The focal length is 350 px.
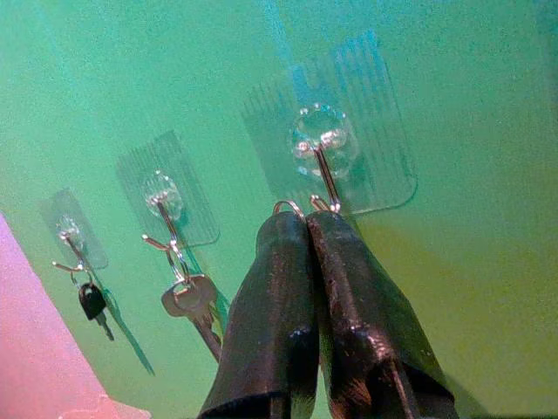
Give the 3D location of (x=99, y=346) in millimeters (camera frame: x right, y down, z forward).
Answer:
(-141, 111, 278)

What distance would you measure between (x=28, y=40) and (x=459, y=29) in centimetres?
19.9

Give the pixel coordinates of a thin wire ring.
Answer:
[289,208]

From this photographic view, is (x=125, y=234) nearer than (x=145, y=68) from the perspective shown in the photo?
No

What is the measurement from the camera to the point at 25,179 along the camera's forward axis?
23.7cm

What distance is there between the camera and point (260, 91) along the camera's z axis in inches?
4.90

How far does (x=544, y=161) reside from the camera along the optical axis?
0.091m

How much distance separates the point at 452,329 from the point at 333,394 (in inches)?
2.82

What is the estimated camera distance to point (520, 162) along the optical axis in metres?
0.094

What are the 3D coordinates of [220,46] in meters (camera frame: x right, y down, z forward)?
(-0.021, -0.057, 0.126)

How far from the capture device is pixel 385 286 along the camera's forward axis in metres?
0.069

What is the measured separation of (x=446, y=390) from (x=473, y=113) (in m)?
0.070

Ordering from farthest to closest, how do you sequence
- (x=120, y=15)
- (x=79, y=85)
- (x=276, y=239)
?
(x=79, y=85), (x=120, y=15), (x=276, y=239)

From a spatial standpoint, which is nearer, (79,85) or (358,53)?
(358,53)

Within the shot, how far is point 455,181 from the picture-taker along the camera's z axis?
10.3 centimetres

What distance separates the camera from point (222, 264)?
0.167m

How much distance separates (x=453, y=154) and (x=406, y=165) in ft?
0.044

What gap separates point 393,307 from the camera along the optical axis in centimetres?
6.6
